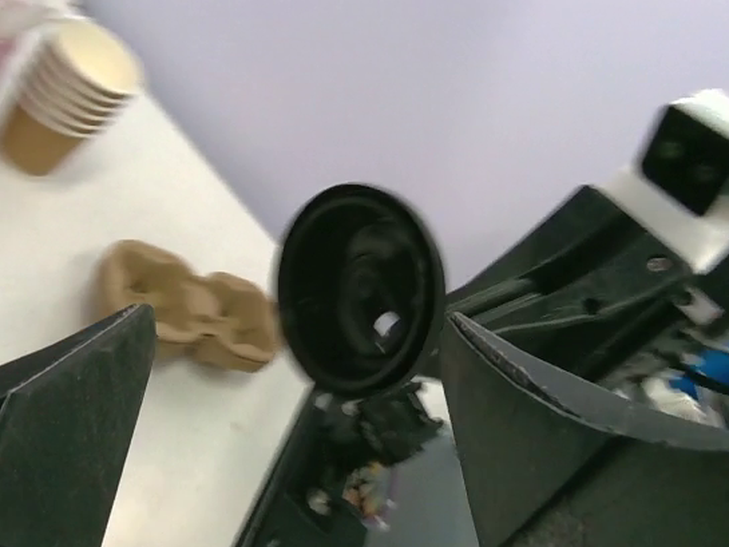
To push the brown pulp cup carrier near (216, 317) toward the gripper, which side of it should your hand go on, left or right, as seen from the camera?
left
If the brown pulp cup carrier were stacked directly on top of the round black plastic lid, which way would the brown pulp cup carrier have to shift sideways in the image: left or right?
right
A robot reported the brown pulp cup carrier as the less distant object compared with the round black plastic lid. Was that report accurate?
no
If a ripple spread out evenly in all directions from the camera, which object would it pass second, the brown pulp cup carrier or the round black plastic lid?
the brown pulp cup carrier
